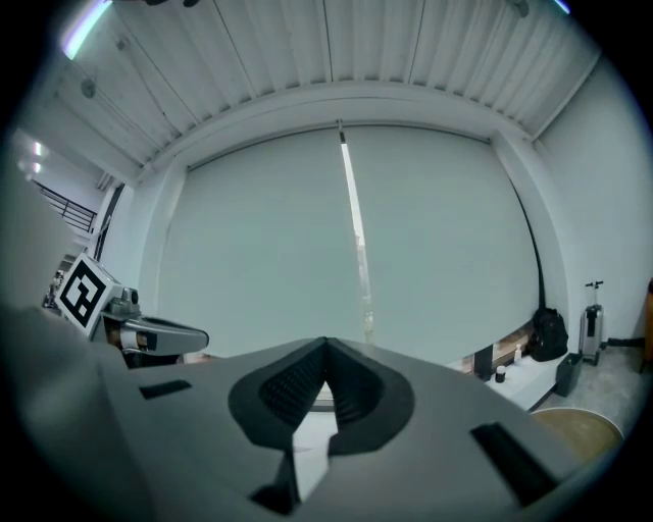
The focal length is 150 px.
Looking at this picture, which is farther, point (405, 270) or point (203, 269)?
point (203, 269)

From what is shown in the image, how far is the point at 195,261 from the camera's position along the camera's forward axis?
94.3cm

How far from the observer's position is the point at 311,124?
3.653 feet

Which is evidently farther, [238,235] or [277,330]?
[238,235]

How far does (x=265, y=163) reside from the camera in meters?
1.076

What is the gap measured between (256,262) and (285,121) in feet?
4.246

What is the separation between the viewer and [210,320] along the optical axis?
832 mm

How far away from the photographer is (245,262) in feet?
2.930

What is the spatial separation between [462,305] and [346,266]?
0.739m

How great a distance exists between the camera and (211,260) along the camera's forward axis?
92.6 centimetres

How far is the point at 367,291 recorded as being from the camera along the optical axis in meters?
0.787

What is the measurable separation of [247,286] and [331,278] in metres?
0.507

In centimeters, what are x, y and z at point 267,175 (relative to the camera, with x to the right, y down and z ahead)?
(-46.5, -66.6, 103.8)

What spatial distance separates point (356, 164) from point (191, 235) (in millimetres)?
1411

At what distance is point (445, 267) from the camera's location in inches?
30.54

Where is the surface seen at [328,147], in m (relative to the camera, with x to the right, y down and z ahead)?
(-0.006, -0.917, 1.050)

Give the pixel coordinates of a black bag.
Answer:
[550,332]

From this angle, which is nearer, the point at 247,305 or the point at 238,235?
the point at 247,305
